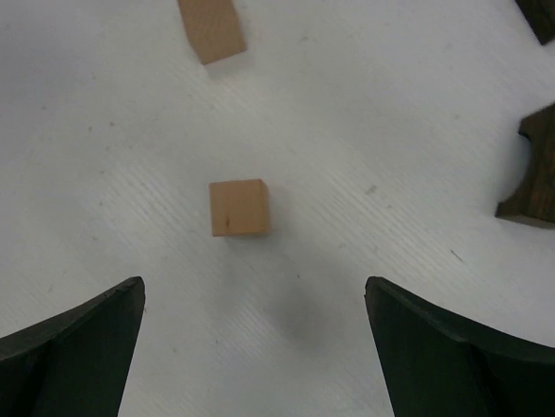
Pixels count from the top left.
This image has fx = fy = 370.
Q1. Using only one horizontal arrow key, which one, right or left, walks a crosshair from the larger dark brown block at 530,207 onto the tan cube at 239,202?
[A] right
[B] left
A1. B

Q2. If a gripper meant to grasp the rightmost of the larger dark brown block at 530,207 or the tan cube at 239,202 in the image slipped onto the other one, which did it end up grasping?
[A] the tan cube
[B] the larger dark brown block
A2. A

